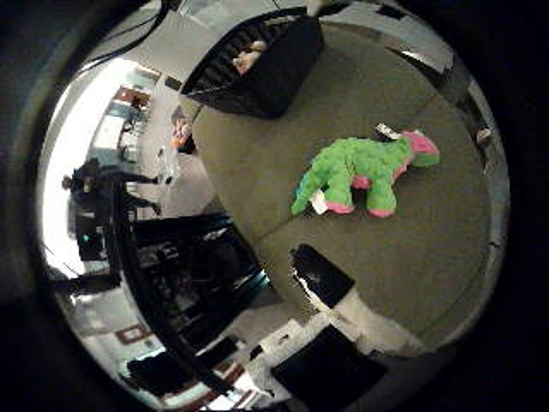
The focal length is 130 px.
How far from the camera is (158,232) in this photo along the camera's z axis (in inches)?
9.23

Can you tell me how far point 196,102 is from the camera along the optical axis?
0.45 m

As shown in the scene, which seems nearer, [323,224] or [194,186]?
[323,224]

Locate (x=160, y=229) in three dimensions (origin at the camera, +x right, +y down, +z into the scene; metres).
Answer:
(-0.265, 0.063, 0.242)

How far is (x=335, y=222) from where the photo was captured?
9.24 inches

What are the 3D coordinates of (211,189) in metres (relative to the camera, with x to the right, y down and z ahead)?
(-0.536, -0.115, 1.081)

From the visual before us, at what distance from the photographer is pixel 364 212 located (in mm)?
209

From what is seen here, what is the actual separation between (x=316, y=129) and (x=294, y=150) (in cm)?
6.5

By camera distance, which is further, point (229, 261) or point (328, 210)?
point (229, 261)

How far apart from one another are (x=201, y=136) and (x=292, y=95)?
36.0 centimetres

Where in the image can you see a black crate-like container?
(258, 66)

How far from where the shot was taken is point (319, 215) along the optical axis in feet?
0.81

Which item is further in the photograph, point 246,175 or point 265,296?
point 265,296

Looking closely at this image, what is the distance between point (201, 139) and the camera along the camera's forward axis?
0.42 metres

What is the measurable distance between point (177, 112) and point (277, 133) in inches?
68.41

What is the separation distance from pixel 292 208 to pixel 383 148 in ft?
0.64

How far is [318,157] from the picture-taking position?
0.691ft

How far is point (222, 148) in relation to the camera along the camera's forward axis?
362 millimetres
